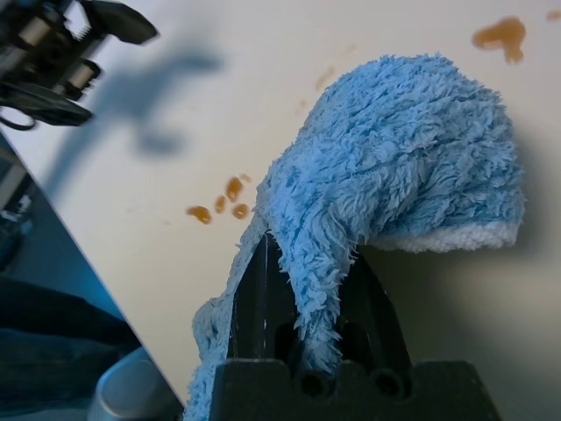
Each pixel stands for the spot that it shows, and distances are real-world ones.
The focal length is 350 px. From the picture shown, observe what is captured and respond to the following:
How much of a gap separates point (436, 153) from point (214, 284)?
0.141m

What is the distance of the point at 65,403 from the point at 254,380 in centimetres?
79.2

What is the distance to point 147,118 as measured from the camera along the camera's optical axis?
0.316m

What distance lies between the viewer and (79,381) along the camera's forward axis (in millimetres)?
656

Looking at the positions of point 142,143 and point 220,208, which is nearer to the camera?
point 220,208

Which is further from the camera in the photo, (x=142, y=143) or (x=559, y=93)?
(x=142, y=143)

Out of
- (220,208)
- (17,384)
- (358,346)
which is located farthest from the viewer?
(17,384)

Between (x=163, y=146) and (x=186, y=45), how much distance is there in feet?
0.373

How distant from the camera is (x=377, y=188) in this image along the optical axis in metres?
0.086

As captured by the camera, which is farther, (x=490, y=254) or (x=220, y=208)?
(x=220, y=208)

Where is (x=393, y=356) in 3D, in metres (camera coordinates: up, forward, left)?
(-0.030, 0.069, -0.024)

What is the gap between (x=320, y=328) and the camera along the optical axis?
75 millimetres

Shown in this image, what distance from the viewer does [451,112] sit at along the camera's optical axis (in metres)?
0.093

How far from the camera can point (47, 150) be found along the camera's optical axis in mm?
423

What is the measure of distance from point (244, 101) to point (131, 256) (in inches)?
5.49

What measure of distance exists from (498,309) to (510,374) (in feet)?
0.065

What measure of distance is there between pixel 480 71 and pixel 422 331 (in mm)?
115

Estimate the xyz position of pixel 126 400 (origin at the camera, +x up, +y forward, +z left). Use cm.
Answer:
(-18.9, 34.0, 14.9)

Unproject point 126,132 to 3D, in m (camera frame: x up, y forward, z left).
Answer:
(0.075, 0.329, 0.143)

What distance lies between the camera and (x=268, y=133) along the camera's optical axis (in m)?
0.216

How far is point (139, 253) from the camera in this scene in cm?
24.8

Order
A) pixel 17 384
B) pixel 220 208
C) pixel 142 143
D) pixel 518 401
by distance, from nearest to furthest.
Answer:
pixel 518 401, pixel 220 208, pixel 142 143, pixel 17 384

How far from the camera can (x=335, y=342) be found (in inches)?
2.97
